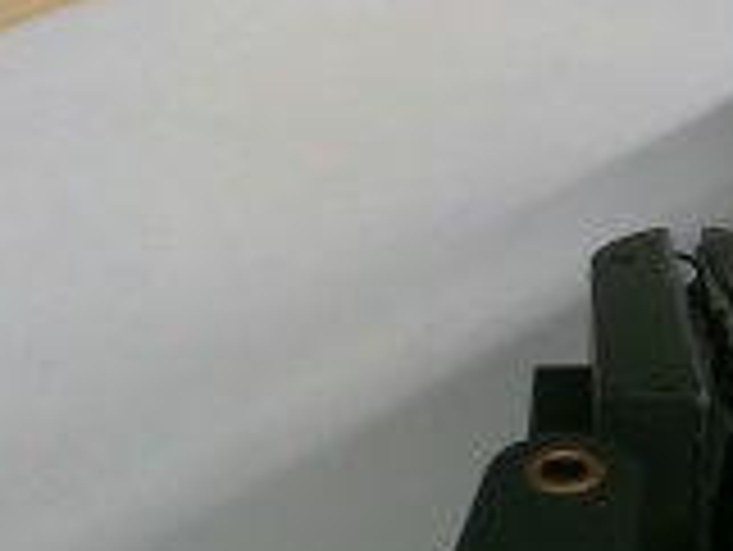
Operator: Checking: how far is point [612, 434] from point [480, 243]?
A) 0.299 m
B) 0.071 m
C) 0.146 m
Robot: C)
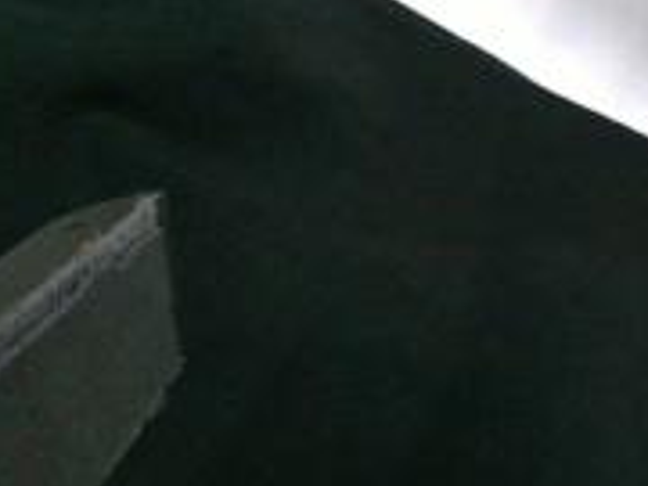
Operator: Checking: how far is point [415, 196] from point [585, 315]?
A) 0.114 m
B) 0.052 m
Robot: B)
